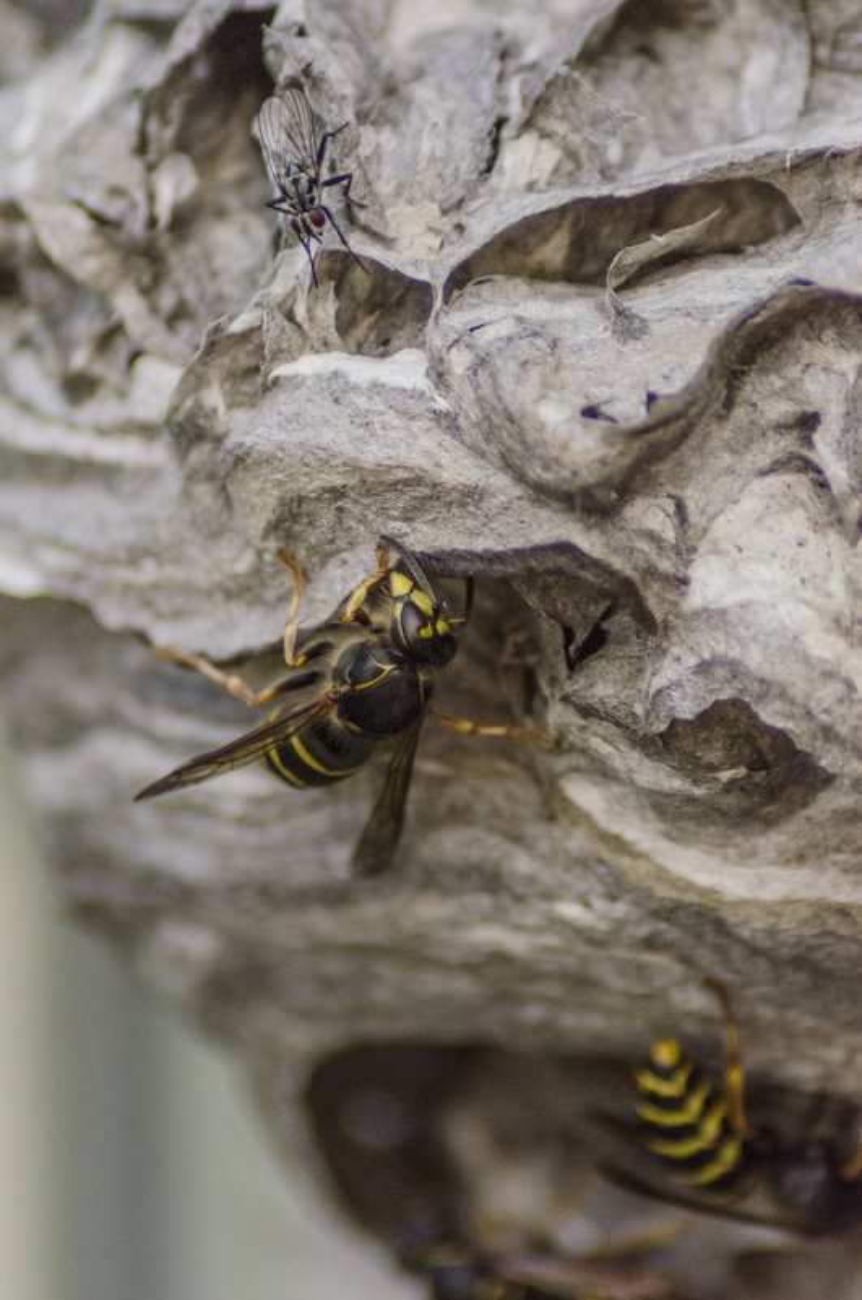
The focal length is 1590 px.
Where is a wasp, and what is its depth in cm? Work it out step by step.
Location: (348, 697)
Edges: (150, 797), (468, 580)
Size in pixels = √((468 - 150)² + (797 - 580)²) = 385 px
True size ≈ 1.9 cm
Depth = focal length × true size / size in pixels = 1590 × 1.9 / 385 = 7.8 cm
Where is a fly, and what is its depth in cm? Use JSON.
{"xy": [301, 166], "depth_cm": 7.2}
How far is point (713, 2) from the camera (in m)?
0.075
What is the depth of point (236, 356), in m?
0.075
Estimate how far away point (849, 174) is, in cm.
6.9
